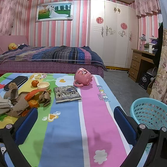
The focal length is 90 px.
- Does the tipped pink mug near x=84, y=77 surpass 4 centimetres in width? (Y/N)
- Y
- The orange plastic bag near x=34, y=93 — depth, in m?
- 0.30 metres
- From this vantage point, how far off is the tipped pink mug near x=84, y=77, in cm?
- 45 centimetres
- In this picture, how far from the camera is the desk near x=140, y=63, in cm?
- 162 centimetres
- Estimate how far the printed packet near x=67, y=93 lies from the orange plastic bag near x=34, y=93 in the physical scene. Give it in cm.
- 13 centimetres
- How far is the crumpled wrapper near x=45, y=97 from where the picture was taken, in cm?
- 30 centimetres
